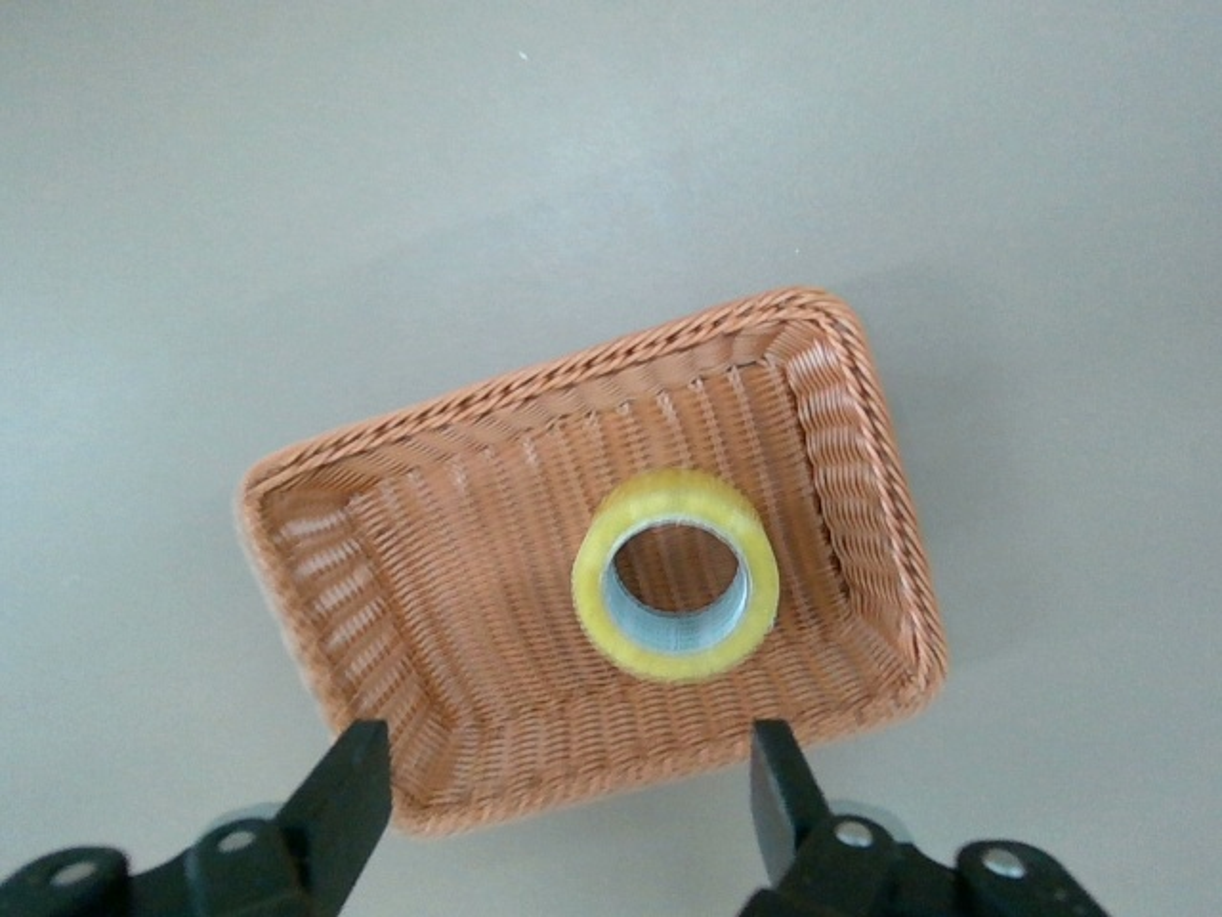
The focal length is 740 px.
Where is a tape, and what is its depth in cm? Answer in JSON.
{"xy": [674, 486], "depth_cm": 40.6}
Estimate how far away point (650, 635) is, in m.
0.427
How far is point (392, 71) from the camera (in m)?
0.399
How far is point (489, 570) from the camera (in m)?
0.459
